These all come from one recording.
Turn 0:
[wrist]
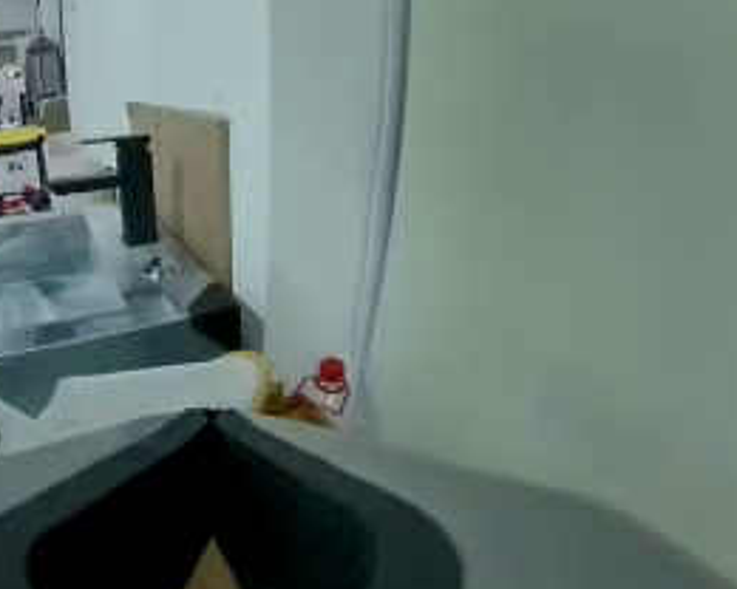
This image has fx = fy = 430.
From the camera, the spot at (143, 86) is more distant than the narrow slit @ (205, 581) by 42.2 cm.
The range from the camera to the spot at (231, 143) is 48.1 cm.
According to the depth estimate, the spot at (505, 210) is 44.9 cm from the camera.
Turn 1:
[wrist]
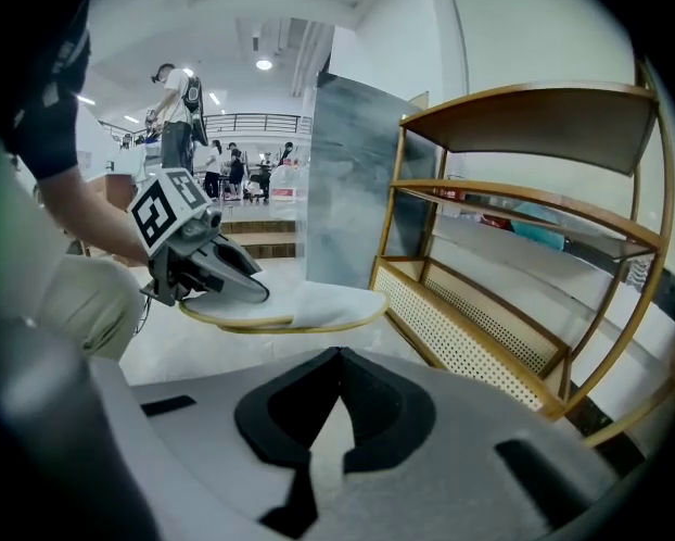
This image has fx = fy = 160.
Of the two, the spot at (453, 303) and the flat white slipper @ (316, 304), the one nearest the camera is the flat white slipper @ (316, 304).
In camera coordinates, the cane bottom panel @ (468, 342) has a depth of 27.1 cm.
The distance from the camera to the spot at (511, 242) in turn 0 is 45.4 cm.
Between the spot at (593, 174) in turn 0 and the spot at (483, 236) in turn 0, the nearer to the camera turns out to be the spot at (593, 174) in turn 0.
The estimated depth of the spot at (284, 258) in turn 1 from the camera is 105.8 cm.
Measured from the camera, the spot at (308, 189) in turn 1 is 46.8 cm away.
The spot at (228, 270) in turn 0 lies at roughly 55.8 cm from the camera.
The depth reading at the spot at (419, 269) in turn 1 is 70.5 cm.
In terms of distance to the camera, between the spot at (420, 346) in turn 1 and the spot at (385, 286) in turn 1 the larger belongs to the spot at (385, 286) in turn 1.
